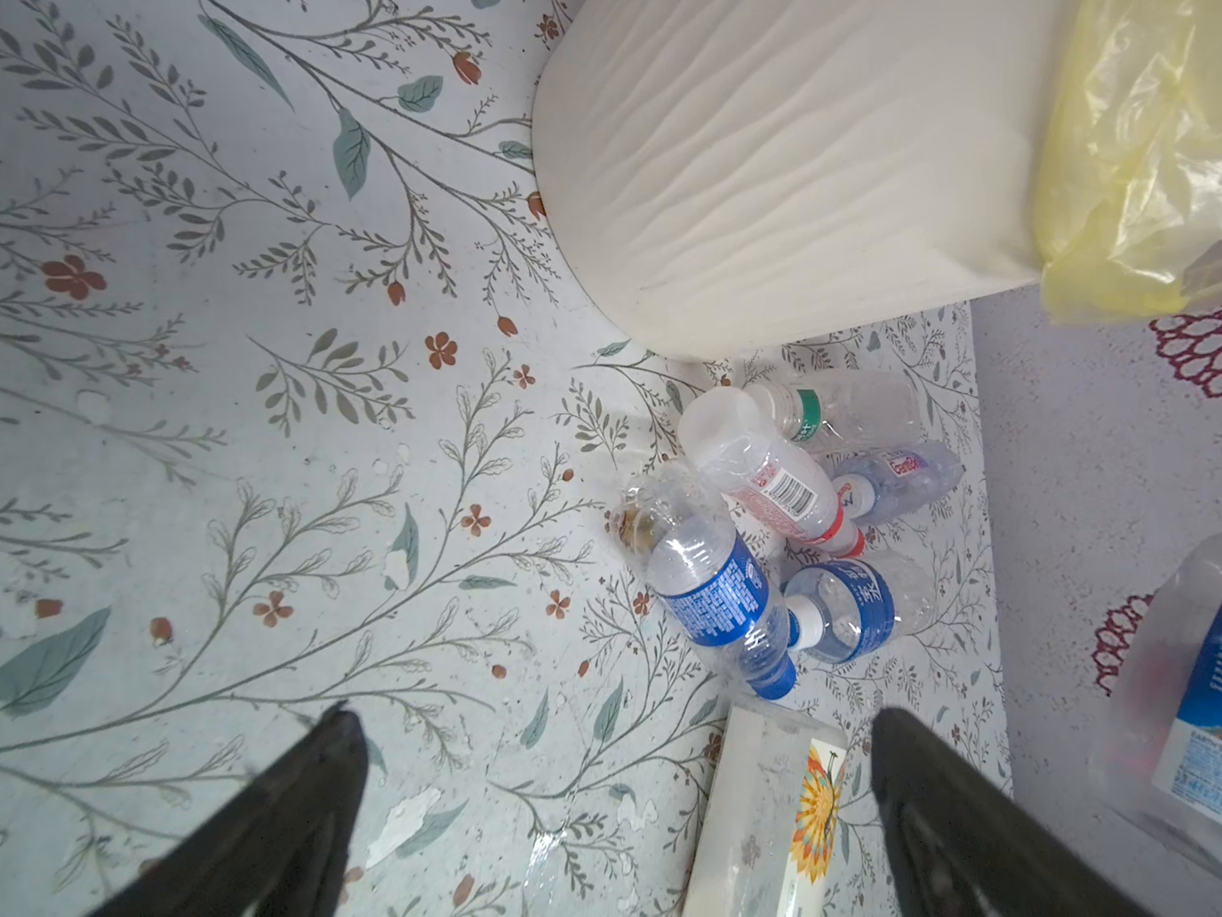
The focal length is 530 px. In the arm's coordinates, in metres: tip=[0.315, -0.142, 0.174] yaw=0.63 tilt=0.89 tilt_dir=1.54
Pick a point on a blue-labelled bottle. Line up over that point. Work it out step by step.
Blue-labelled bottle: pixel (699, 566)
Spot straight below the gripper: (372, 629)
Error right in the image ≈ 0.141 m
Error up in the image ≈ 0.022 m
Image right, in the arm's axes = (cos(yaw), sin(yaw)) = (cos(0.63), sin(0.63)) = (0.808, 0.589)
Image up, in the arm's axes = (-sin(yaw), cos(yaw)) = (-0.589, 0.808)
Move = error right × image right + error up × image up = 0.141 × (0.808, 0.589) + 0.022 × (-0.589, 0.808) = (0.101, 0.101) m
New position = tip + move = (0.315, -0.142) + (0.101, 0.101) = (0.416, -0.041) m
Length of the move = √(0.101² + 0.101²) = 0.143 m
Lined up to begin with (within 0.02 m)? 0.143 ≥ 0.02, so no
